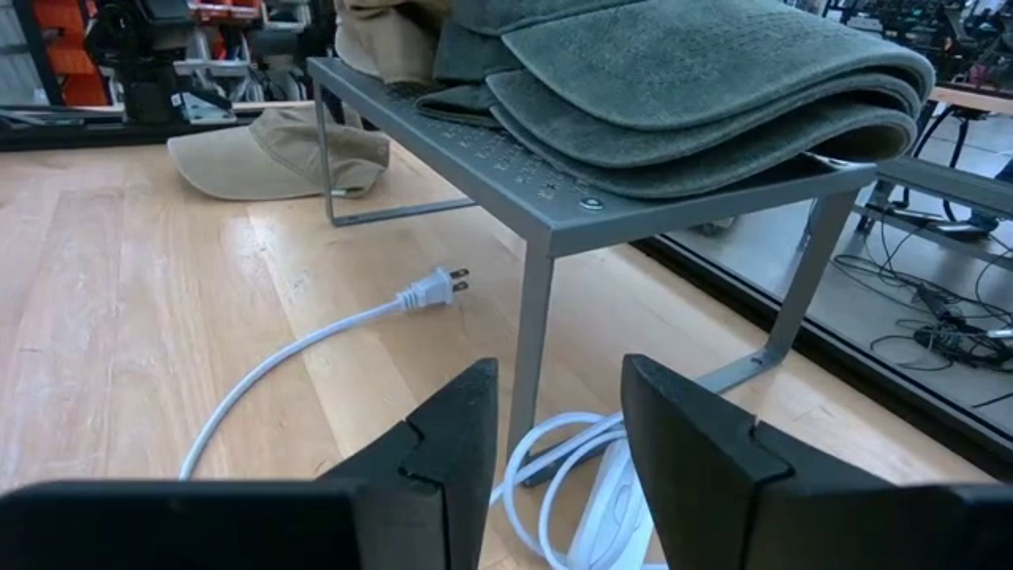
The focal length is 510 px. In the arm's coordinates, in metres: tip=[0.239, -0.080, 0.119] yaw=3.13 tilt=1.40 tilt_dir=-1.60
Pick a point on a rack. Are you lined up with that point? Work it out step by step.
Rack: pixel (523, 174)
Spot straight below the gripper: below the image
Gap right in the image ≈ -0.005 m
Gap up in the image ≈ 0.124 m
Image right, in the arm's axes = (cos(yaw), sin(yaw)) = (cos(3.13), sin(3.13)) = (-1.000, 0.012)
Image up, in the arm's axes = (-sin(yaw), cos(yaw)) = (-0.012, -1.000)
Move = gap right × image right + gap up × image up = -0.005 × (-1.000, 0.012) + 0.124 × (-0.012, -1.000) = (0.004, -0.124) m
Goal = tip + move = (0.239, -0.080) + (0.004, -0.124) = (0.243, -0.204) m
Distance to move = √(0.004² + (-0.124)²) = 0.124 m
Lined up (within 0.02 m)? 0.124 ≥ 0.02, so no
